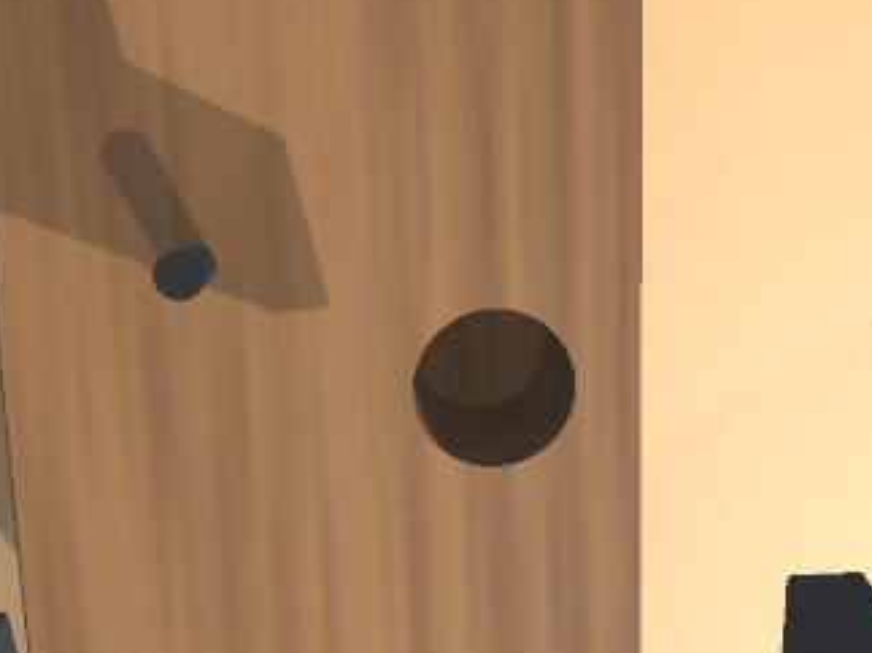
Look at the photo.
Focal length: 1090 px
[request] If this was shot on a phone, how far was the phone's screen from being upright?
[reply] about 78°
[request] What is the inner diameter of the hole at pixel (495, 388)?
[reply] about 21 millimeters
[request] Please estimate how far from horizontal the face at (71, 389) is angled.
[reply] about 0°
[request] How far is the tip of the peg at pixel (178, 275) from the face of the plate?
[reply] about 8 millimeters
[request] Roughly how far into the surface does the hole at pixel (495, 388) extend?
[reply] about 30 millimeters
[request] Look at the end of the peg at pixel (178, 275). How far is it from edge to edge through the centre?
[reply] about 6 millimeters
